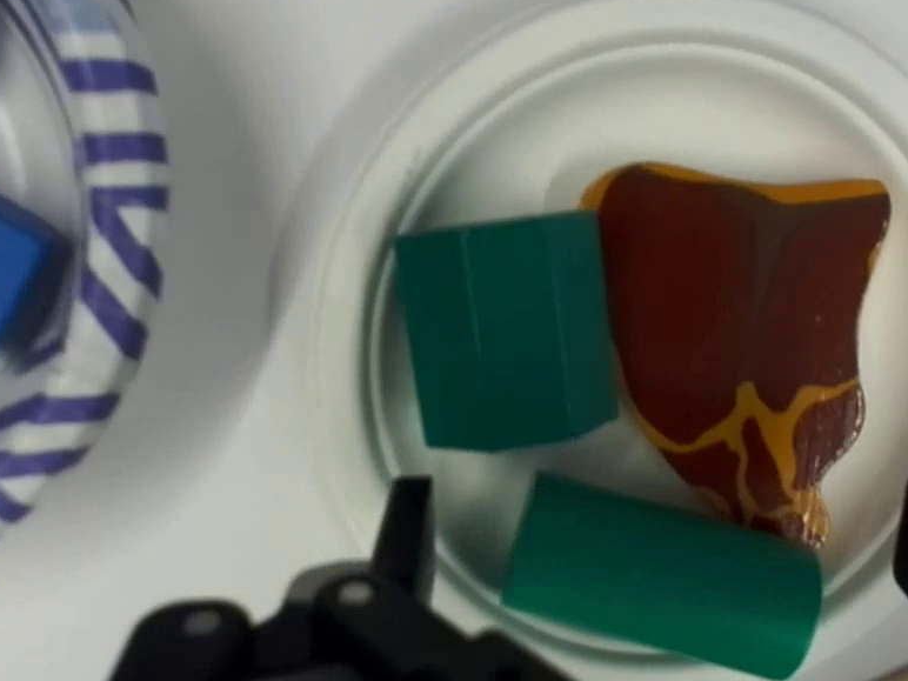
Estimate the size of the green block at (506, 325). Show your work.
True span ≈ 4.0 cm
Edges: (492, 223), (523, 446)
Apparent span = √((523 − 492)² + (446 − 223)²) = 225 px
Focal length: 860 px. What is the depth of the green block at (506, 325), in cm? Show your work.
Depth = focal length × true span ÷ apparent span = 860 × 4.0 ÷ 225 = 15.3 cm
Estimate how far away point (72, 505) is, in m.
0.19
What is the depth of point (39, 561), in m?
0.19
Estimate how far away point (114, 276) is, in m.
0.14
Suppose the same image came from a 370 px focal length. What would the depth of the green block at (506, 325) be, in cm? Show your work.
Depth = focal length × true span ÷ apparent span = 370 × 4.0 ÷ 225 = 6.6 cm
